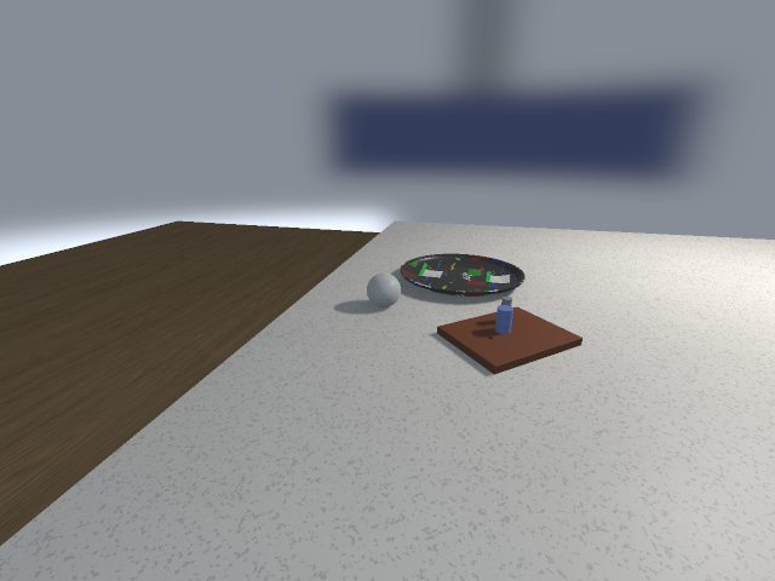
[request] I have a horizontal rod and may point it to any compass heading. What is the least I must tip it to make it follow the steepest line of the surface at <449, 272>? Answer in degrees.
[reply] 0°
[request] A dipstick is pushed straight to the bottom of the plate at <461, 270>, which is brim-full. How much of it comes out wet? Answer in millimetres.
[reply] 14 millimetres
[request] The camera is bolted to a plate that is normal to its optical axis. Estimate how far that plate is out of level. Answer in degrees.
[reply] 69°
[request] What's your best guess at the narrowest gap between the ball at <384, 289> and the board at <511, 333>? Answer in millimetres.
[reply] 74 millimetres
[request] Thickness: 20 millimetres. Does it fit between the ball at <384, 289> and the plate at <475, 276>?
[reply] yes
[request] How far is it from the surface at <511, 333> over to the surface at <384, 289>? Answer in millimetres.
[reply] 152 millimetres
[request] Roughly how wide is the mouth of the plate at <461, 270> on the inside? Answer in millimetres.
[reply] 175 millimetres
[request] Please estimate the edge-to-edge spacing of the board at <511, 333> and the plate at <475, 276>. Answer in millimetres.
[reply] 37 millimetres
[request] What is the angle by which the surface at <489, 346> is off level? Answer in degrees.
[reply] 0°
